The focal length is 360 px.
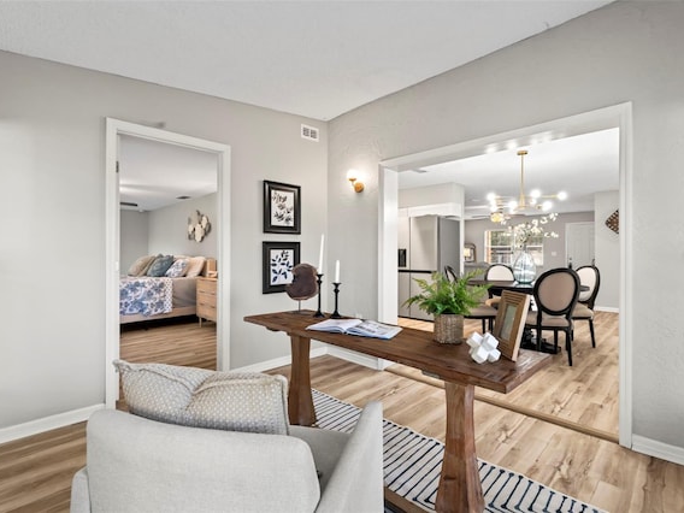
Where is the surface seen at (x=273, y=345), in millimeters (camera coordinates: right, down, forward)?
(-683, 889, 3613)

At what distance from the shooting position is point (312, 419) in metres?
2.35

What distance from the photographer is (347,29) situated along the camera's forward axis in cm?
227

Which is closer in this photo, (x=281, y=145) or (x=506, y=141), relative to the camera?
(x=506, y=141)

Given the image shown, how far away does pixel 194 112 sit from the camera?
3097mm

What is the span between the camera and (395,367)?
11.5 feet

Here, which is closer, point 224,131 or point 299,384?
point 299,384

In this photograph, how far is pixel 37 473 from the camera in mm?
1900

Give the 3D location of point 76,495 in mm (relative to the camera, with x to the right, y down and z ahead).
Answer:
(-661, 595, 893)

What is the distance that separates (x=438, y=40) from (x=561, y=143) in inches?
106

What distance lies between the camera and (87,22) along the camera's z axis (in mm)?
2137

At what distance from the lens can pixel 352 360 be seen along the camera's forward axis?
12.3ft

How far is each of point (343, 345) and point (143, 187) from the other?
610 centimetres

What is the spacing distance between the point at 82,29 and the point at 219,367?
2649mm

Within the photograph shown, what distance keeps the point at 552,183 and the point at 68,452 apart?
24.5 ft

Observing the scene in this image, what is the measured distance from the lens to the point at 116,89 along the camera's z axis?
2712 millimetres

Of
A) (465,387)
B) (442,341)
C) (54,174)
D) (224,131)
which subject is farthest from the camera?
(224,131)

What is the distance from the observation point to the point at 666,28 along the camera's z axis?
76.2 inches

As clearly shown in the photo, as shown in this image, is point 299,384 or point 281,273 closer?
point 299,384

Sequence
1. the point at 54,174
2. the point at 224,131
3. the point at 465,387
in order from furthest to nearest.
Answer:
the point at 224,131 > the point at 54,174 > the point at 465,387

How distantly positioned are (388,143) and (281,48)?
4.29ft

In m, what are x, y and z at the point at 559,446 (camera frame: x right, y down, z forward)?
(1.28, 1.12, 2.13)

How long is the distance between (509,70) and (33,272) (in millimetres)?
3528
